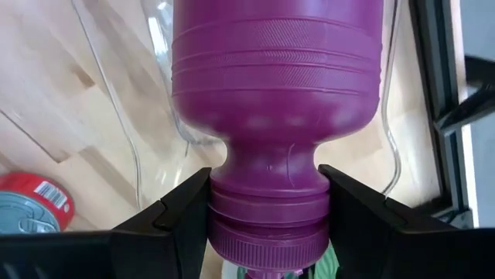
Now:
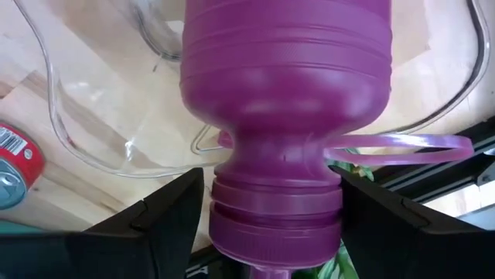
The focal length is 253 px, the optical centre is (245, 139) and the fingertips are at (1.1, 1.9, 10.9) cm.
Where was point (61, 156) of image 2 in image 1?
[89, 211]
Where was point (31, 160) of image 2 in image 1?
[67, 213]
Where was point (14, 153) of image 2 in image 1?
[58, 207]
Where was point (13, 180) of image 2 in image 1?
[49, 230]
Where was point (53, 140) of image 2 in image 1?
[89, 199]
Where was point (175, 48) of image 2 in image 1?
[201, 138]
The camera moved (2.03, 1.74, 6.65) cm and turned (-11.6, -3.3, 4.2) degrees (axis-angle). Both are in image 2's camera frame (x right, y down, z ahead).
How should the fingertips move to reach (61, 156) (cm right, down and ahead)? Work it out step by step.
In image 1: (89, 211)
Lens distortion: small
With the camera's turn undone = (89, 211) rotated by (11.6, 3.3, -4.2) degrees = (117, 166)
Disparity in x = 117 - 61 = 56 px
Pixels from centre = 117 - 245 = -128 px
Depth = (focal length × move right - pixels from centre × move ahead) / disparity = (253 × 2.03 - (-128) × 6.65) / 56 = (513.59 - (-851.2)) / 56 = 1364.79 / 56 = 24.4 cm
Right of the camera ≈ -18.0 cm
Down from the camera ≈ 1.6 cm
Offset = (right, down, depth) - fingertips = (-18.0, 1.6, 24.4) - (1.1, 1.9, 10.9) = (-19.1, -0.3, 13.5) cm
Between the fingers? no
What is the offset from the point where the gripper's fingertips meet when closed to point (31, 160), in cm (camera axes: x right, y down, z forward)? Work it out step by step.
In image 1: (67, 213)
Lens distortion: small
With the camera's turn undone = (67, 213) rotated by (11.6, 3.3, -4.2) degrees = (98, 169)
Disparity in x = 98 - 31 = 67 px
Pixels from centre = 98 - 245 = -147 px
Depth = (focal length × move right - pixels from centre × move ahead) / disparity = (253 × 2.03 - (-147) × 6.65) / 67 = (513.59 - (-977.55)) / 67 = 1491.14 / 67 = 22.3 cm
Right of the camera ≈ -19.1 cm
Down from the camera ≈ 1.9 cm
Offset = (right, down, depth) - fingertips = (-19.1, 1.9, 22.3) - (1.1, 1.9, 10.9) = (-20.2, 0.0, 11.4) cm
Between the fingers? no
